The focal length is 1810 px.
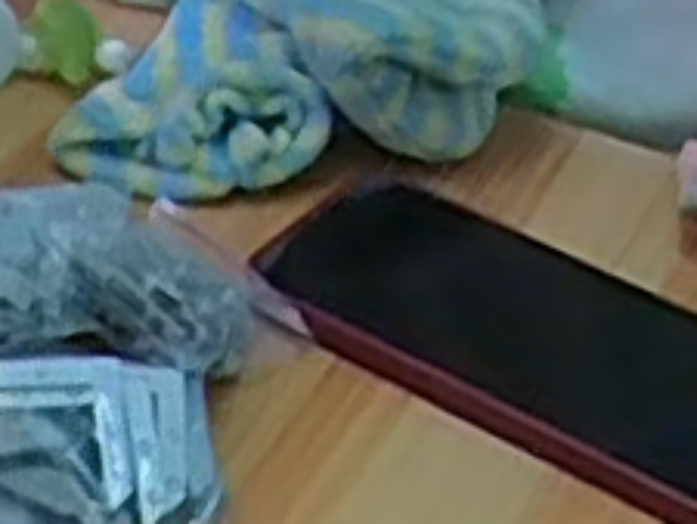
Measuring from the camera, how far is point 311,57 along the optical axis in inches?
23.14

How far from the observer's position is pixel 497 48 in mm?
592

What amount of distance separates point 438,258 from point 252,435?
10.0 centimetres

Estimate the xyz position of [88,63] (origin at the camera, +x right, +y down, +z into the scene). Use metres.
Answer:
(-0.092, -0.070, 0.634)

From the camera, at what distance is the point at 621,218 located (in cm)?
59.5

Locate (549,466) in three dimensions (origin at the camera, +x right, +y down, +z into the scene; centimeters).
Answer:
(5.4, 5.6, 49.7)

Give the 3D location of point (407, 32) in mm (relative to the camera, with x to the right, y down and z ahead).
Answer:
(18, -71, 568)

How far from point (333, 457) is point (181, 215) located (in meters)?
0.107

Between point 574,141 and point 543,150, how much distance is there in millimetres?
15

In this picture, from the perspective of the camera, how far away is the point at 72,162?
598 millimetres

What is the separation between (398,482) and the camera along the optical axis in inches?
19.41

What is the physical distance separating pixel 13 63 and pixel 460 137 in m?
0.160

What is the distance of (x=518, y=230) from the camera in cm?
57.3

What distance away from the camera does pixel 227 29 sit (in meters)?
0.631

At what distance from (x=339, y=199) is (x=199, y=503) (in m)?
0.143

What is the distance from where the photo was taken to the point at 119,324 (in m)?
0.494

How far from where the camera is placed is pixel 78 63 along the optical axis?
0.632 metres
